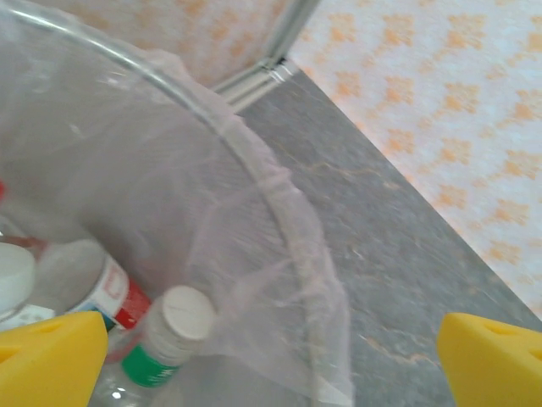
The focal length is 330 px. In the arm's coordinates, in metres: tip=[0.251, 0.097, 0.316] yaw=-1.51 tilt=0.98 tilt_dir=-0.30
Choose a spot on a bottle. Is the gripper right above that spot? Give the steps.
Bottle: pixel (178, 322)
Spot straight below the gripper: (178, 344)
Gap right in the image: about -0.002 m
Gap up in the image: about 0.011 m
Image right, in the arm's axes = (cos(yaw), sin(yaw)) = (cos(-1.51), sin(-1.51)) = (0.061, -0.998)
Image up, in the arm's axes = (-sin(yaw), cos(yaw)) = (0.998, 0.061)
Move = gap right * image right + gap up * image up = -0.002 * (0.061, -0.998) + 0.011 * (0.998, 0.061) = (0.011, 0.003) m
Target = tip + move = (0.251, 0.097) + (0.011, 0.003) = (0.262, 0.100) m
Distance to move = sqrt(0.011^2 + 0.003^2) = 0.011 m
Lined up (within 0.02 m)? 0.011 < 0.02, so yes
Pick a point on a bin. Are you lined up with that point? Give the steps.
Bin: pixel (113, 140)
Spot straight below the gripper: (178, 344)
Gap right in the image: about -0.054 m
Gap up in the image: about 0.102 m
Image right, in the arm's axes = (cos(yaw), sin(yaw)) = (cos(-1.51), sin(-1.51)) = (0.061, -0.998)
Image up, in the arm's axes = (-sin(yaw), cos(yaw)) = (0.998, 0.061)
Move = gap right * image right + gap up * image up = -0.054 * (0.061, -0.998) + 0.102 * (0.998, 0.061) = (0.099, 0.060) m
Target = tip + move = (0.251, 0.097) + (0.099, 0.060) = (0.350, 0.157) m
Distance to move = sqrt(0.099^2 + 0.060^2) = 0.116 m
Lined up (within 0.02 m)? 0.116 >= 0.02, so no
